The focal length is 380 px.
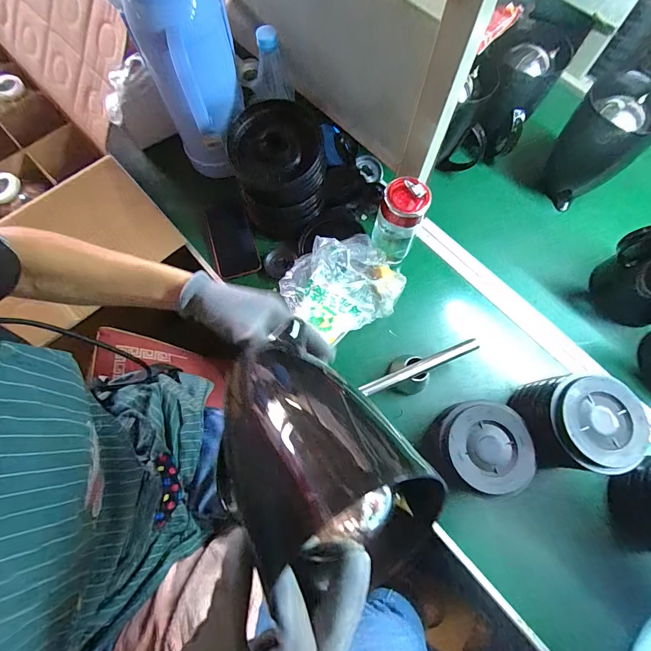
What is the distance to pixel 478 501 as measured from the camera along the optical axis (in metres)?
0.62

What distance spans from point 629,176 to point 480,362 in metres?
0.42

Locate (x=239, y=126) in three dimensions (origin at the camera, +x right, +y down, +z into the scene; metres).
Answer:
(-0.129, -0.302, 0.549)

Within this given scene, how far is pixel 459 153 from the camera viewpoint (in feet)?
2.32

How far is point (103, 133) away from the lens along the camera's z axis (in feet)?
2.19

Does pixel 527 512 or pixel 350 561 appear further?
pixel 527 512

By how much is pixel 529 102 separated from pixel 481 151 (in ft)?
0.36

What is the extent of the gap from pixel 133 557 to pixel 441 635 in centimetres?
69.8

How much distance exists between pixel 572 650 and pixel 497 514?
16.9cm

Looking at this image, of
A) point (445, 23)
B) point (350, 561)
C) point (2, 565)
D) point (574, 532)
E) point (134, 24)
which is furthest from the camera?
point (574, 532)

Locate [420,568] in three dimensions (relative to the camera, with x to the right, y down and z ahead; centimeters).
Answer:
(20.8, 52.6, 85.3)

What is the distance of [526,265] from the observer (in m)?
0.76

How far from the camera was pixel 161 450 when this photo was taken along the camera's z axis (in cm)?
46.6

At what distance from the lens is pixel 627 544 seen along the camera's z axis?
0.54 meters

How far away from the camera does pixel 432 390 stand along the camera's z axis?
0.61 meters

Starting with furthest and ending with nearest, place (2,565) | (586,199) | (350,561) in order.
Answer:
(586,199) → (2,565) → (350,561)

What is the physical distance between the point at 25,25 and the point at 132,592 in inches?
37.82

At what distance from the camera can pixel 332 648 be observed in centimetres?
23.1

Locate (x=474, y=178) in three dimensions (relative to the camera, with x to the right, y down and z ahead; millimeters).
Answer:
(311, -309, 767)

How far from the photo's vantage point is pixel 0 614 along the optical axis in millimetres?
267

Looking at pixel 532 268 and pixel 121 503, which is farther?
pixel 532 268

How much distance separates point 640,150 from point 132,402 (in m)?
0.88

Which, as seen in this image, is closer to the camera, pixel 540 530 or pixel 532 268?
pixel 540 530
